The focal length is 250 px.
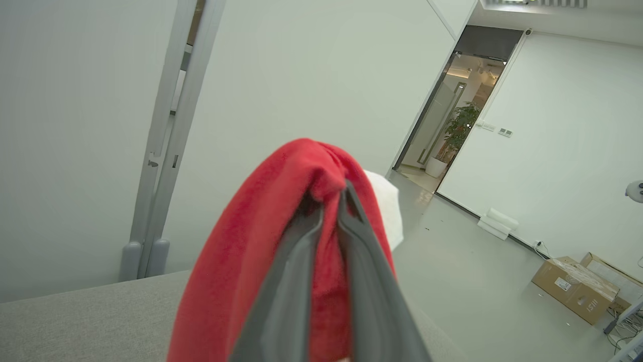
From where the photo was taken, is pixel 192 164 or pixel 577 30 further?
pixel 577 30

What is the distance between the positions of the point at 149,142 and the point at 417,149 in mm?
4452

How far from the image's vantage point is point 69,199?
1.675ft

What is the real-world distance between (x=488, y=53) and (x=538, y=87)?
0.79 m

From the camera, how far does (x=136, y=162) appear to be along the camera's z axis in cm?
56.3

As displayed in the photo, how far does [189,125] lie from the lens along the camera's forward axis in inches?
23.63

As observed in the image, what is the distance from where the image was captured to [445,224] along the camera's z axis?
2652 mm

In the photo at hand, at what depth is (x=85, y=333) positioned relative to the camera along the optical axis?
0.988 feet

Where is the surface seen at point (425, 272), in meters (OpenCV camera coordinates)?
(0.703, 0.678, 1.647)

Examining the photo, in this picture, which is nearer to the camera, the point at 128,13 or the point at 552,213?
the point at 128,13

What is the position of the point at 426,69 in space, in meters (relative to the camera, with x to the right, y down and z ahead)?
(0.451, -0.446, 1.048)

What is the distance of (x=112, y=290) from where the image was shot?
0.37 metres

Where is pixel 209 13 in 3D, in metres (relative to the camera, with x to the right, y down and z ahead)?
(-0.241, -0.340, 0.513)

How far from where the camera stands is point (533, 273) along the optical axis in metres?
2.30

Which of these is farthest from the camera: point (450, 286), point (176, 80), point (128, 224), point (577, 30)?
point (577, 30)

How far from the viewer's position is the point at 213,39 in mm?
541

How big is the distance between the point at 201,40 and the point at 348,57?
442mm

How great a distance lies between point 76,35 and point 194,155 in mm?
323

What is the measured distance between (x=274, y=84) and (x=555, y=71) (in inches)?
142.69

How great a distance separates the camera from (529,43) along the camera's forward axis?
114.98 inches

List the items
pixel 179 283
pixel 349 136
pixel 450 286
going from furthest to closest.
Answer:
pixel 450 286
pixel 349 136
pixel 179 283

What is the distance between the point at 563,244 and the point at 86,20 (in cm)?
391.7
